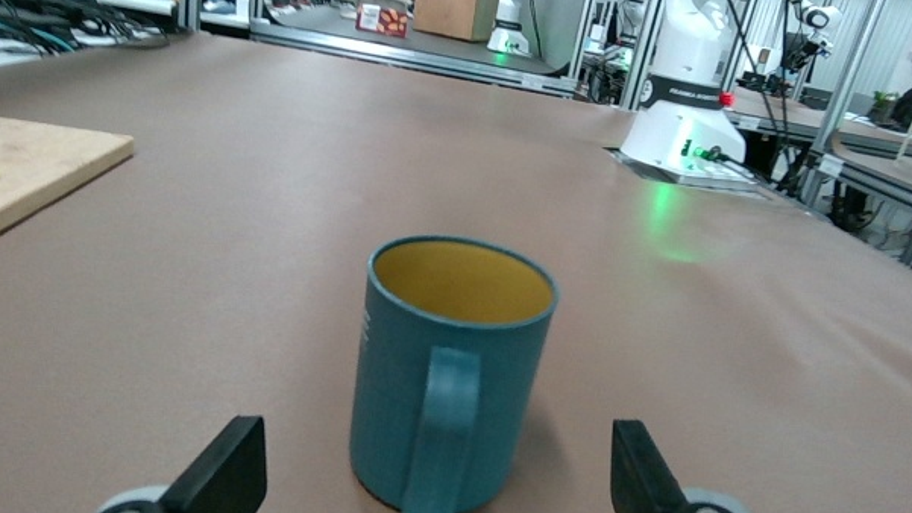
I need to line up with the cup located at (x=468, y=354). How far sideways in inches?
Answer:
0.3 in right
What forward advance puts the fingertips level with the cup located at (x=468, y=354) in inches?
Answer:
1.9 in
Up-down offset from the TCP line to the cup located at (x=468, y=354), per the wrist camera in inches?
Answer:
0.2 in up
